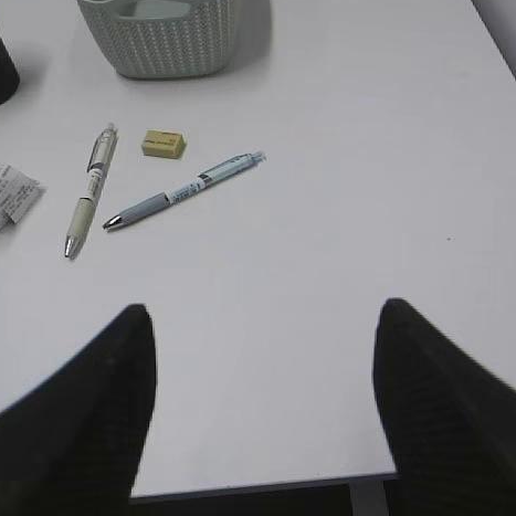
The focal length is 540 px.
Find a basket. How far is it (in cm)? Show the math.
Location: (162, 30)
Endpoints: (92, 32), (237, 32)
Size in pixels = 237 - 92 = 145 px
True size: about 13.1 cm
Depth = focal length * true size / size in pixels = 540 * 13.1 / 145 = 48.8 cm
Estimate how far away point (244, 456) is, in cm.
31.6
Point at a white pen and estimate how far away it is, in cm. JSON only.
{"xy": [104, 148], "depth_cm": 46.9}
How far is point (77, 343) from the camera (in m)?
0.365
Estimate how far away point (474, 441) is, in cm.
7.0
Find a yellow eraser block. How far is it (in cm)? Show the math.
Location: (165, 145)
Endpoints: (143, 142), (184, 147)
Size in pixels = sqrt((184 - 143)^2 + (147 - 142)^2) = 41 px
True size: about 3.5 cm
Depth = focal length * true size / size in pixels = 540 * 3.5 / 41 = 46.1 cm
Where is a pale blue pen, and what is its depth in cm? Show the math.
Location: (241, 162)
Endpoints: (105, 228), (262, 152)
Size in pixels = sqrt((262 - 105)^2 + (228 - 152)^2) = 174 px
True size: about 14.3 cm
Depth = focal length * true size / size in pixels = 540 * 14.3 / 174 = 44.4 cm
